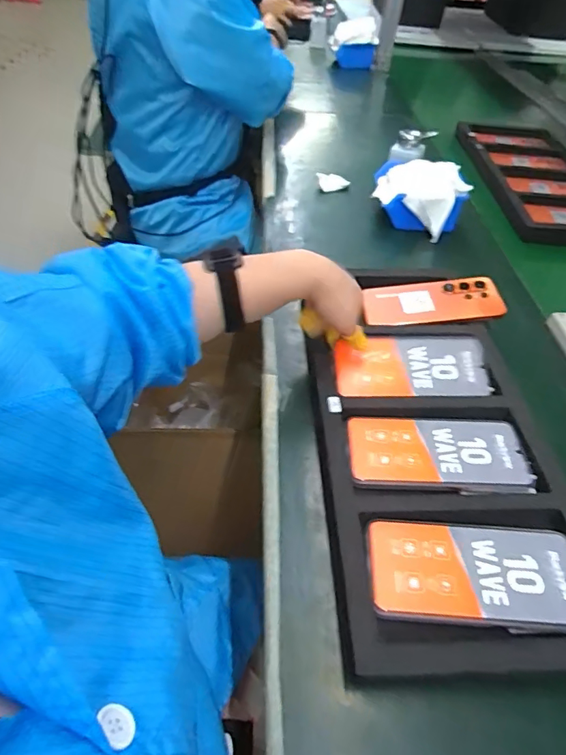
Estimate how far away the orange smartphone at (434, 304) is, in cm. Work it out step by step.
Edge pixels: (363, 308), (501, 296)
True size across the view ≈ 17.9 cm
Size in pixels = √((501 - 363)² + (308 - 296)²) = 139 px
Focal length ≈ 460 px
Distance = focal length · true size / size in pixels = 460 · 17.9 / 139 = 59.2 cm
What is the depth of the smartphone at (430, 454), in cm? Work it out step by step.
Edge pixels: (349, 457), (530, 463)
True size across the view ≈ 17.4 cm
Size in pixels = √((530 - 349)² + (463 - 457)²) = 181 px
Distance = focal length · true size / size in pixels = 460 · 17.4 / 181 = 44.2 cm
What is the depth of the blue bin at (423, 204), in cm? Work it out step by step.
Edge pixels: (372, 193), (469, 193)
True size across the view ≈ 16.4 cm
Size in pixels = 469 - 372 = 97 px
Distance = focal length · true size / size in pixels = 460 · 16.4 / 97 = 77.8 cm
